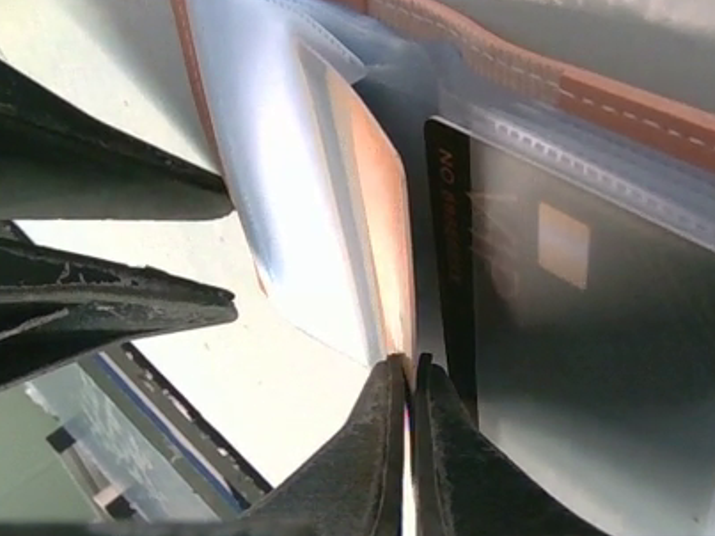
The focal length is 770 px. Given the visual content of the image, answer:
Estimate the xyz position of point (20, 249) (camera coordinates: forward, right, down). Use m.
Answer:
(0.163, -0.069, -0.004)

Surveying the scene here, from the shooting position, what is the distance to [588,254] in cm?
11.4

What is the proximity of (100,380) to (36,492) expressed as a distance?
3.882ft

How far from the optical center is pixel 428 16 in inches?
4.69

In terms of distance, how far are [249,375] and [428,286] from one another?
163 millimetres

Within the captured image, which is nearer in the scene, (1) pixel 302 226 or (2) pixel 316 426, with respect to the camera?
(1) pixel 302 226

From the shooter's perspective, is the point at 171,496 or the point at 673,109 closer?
the point at 673,109

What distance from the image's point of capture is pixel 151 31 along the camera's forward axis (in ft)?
0.64

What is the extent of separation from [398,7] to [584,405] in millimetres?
74

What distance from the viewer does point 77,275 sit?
0.556ft

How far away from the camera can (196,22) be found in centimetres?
16.2

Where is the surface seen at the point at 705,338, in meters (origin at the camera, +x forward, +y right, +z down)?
(0.104, 0.049, 0.010)

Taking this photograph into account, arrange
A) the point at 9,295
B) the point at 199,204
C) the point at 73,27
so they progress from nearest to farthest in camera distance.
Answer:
1. the point at 9,295
2. the point at 199,204
3. the point at 73,27

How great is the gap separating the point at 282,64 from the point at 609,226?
0.07m

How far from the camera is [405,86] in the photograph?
0.425ft

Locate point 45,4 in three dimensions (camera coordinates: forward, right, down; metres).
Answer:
(0.238, -0.093, -0.079)

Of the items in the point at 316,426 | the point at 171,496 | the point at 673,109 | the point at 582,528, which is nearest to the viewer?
the point at 582,528

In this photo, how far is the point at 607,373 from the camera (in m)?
0.12

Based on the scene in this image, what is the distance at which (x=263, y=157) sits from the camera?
6.69 inches

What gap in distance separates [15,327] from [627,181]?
138 mm

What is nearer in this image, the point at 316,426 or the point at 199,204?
the point at 199,204

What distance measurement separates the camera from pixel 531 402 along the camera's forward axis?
14.2 cm

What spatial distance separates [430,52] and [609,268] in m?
0.04
